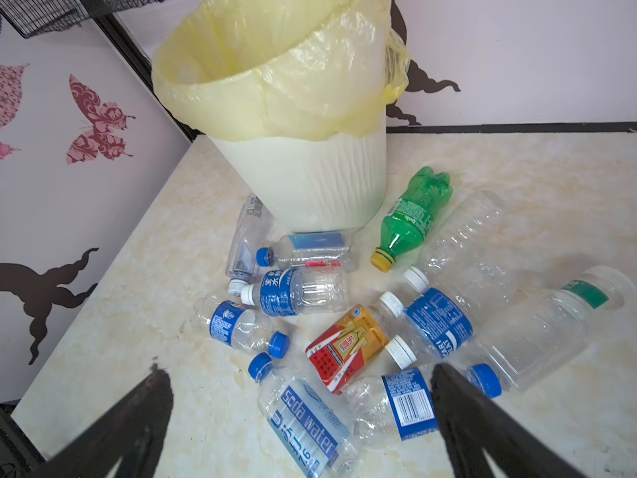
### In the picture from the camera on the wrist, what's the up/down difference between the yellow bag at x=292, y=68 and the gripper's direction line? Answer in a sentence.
Go 9.7 centimetres up.

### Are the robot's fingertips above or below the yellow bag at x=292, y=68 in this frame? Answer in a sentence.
In the frame, the robot's fingertips are below the yellow bag at x=292, y=68.

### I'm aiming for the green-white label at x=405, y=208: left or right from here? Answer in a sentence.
Pretty sure it's right.

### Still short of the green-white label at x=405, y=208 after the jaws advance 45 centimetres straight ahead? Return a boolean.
False

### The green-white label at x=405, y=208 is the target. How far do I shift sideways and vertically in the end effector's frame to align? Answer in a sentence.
The gripper should go 15.2 centimetres right and 6.0 centimetres down.

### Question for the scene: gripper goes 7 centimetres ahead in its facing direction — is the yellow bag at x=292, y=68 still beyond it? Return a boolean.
True

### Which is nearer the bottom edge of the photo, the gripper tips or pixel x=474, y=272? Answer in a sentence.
The gripper tips are nearer the bottom of the photo than pixel x=474, y=272.

